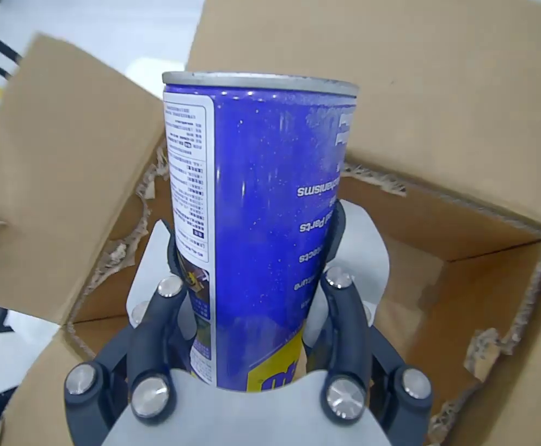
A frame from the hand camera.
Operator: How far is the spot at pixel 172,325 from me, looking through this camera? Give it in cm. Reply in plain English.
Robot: The spot at pixel 172,325 appears at a camera distance of 7.8 centimetres.
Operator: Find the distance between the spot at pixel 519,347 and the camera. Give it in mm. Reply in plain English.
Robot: Looking through the camera, the spot at pixel 519,347 is about 150 millimetres away.
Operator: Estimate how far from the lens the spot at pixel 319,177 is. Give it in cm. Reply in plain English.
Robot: From the lens, the spot at pixel 319,177 is about 8.0 centimetres away.
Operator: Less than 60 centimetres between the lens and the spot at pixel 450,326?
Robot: Yes
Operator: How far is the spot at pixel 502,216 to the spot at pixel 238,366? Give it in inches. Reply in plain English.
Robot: The estimated distance from the spot at pixel 238,366 to the spot at pixel 502,216 is 6.7 inches.
